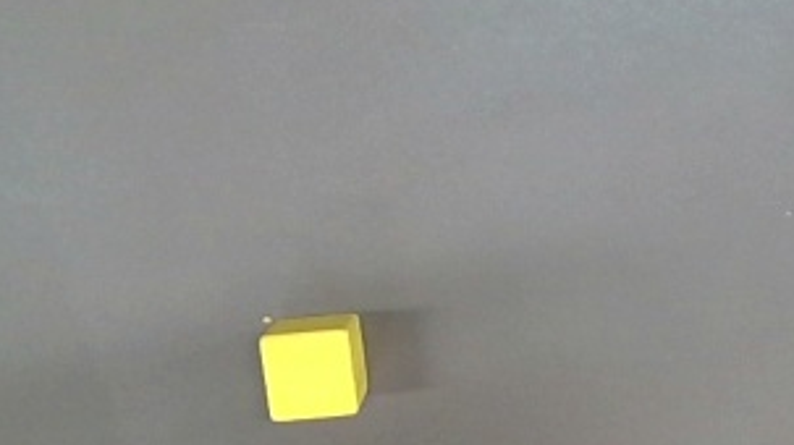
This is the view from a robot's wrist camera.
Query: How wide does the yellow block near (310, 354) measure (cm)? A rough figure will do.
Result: about 5 cm
